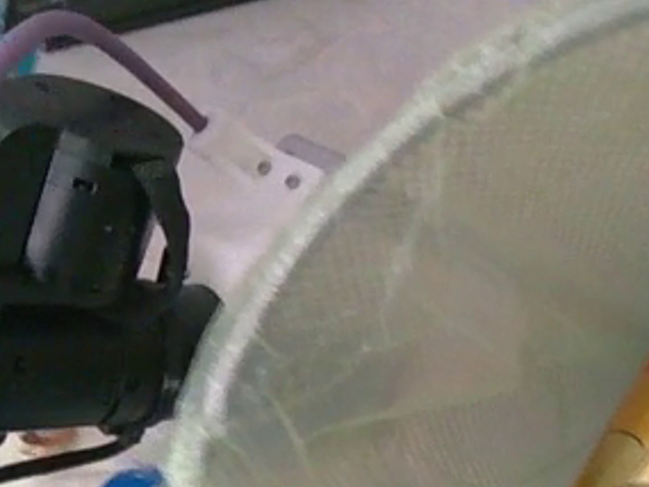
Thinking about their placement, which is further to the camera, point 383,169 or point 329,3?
point 329,3

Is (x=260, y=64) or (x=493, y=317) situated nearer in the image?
(x=493, y=317)

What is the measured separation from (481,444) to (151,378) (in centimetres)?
12.9

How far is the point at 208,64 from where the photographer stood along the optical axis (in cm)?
66.3

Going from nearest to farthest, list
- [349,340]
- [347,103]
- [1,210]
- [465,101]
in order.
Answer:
[465,101], [349,340], [1,210], [347,103]

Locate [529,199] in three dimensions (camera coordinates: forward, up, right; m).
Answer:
(0.211, 0.010, 0.049)

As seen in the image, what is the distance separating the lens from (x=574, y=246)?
0.759 feet

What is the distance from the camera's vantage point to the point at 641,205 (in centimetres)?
22.2

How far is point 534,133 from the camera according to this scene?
7.65 inches

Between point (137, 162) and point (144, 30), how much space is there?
0.457 metres

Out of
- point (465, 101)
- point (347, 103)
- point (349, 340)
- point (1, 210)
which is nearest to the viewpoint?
point (465, 101)

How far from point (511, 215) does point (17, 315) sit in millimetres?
166

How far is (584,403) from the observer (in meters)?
0.296

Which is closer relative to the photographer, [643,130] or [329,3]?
[643,130]

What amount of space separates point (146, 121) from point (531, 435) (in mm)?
168

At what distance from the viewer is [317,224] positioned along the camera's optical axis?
0.664 feet

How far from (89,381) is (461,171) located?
176mm

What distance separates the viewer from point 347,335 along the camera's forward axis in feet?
0.718

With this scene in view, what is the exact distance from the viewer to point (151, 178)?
0.948 ft

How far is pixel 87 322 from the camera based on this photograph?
314mm

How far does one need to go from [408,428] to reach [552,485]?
8.7cm

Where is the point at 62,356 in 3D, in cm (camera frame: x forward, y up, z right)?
(30.6, -3.9, -8.8)

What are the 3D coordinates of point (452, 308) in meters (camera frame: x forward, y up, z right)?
(0.233, -0.017, 0.034)
